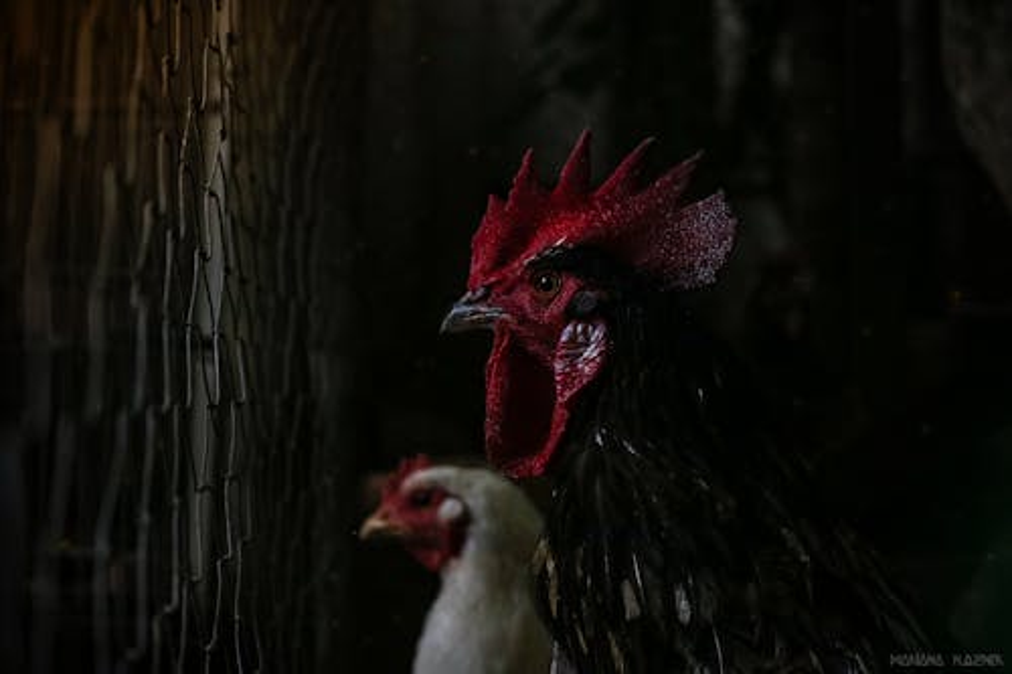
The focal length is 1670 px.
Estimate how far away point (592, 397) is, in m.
0.75
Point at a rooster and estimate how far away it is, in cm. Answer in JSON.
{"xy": [654, 444], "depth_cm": 72.9}
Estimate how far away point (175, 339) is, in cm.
88.2
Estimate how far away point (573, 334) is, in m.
0.74
